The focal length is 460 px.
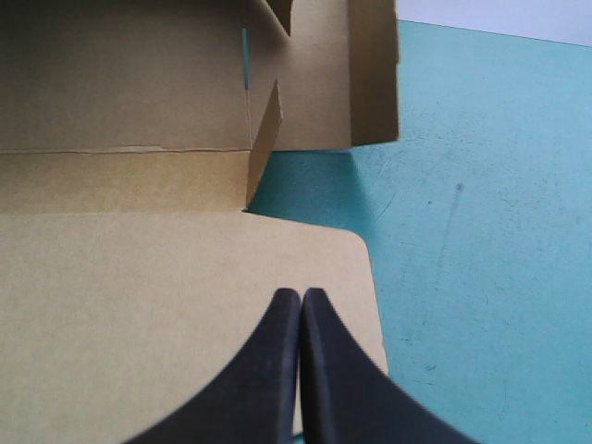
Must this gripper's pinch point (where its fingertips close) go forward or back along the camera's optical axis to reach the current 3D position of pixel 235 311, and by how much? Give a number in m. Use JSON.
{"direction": "forward", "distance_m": 0.196}

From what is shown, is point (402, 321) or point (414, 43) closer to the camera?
point (402, 321)

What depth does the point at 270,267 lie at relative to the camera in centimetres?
34.6

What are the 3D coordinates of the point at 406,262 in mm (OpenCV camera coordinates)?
(87, 48, 357)

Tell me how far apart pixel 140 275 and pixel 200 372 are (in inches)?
3.71

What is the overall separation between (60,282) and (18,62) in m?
0.214

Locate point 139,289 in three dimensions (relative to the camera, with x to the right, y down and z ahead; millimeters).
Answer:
(-112, 65, 331)

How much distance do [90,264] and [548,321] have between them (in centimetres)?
33.4

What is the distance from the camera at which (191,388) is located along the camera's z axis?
27.9cm

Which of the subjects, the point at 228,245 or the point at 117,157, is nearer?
the point at 228,245

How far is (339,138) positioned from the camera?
0.448m

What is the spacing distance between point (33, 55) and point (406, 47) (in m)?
0.450

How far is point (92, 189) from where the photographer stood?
408 millimetres

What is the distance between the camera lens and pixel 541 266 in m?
0.357

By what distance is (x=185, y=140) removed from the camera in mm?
443

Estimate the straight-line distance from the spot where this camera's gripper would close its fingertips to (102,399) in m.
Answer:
0.210

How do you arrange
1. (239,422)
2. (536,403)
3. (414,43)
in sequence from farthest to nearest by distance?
(414,43) > (536,403) > (239,422)

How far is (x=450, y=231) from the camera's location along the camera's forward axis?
1.252 ft

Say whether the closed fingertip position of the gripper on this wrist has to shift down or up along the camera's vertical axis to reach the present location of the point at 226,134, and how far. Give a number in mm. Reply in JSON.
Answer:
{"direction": "up", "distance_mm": 96}

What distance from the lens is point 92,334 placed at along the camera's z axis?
1.005ft

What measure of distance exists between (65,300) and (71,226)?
74mm

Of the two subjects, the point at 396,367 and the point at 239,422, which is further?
the point at 396,367

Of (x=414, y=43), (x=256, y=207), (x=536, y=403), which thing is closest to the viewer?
(x=536, y=403)

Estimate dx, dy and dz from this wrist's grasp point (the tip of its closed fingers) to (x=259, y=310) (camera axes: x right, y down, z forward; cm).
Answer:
(-2.6, 4.4, 19.6)

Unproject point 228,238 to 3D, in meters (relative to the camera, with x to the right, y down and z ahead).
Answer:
(-0.054, 0.030, 0.367)

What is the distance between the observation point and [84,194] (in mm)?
404

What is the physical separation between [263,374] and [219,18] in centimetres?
41.3
